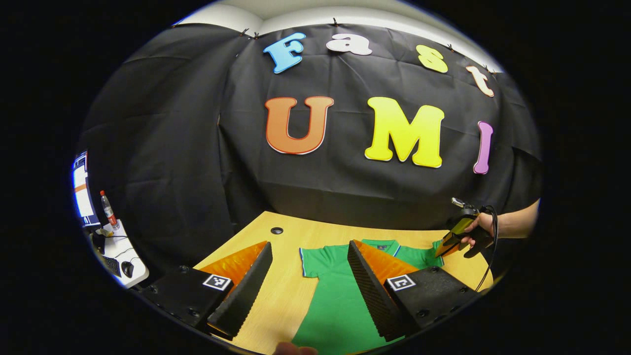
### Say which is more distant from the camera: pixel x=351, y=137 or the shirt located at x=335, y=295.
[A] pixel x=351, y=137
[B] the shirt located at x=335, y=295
[A] pixel x=351, y=137

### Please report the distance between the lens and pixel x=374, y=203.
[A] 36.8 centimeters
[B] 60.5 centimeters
[B] 60.5 centimeters

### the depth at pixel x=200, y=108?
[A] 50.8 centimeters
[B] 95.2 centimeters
[A] 50.8 centimeters

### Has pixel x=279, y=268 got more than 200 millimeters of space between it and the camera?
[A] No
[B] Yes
[B] Yes

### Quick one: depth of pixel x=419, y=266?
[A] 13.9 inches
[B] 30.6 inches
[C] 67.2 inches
[A] 13.9 inches

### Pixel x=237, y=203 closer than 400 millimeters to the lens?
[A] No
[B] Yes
[A] No

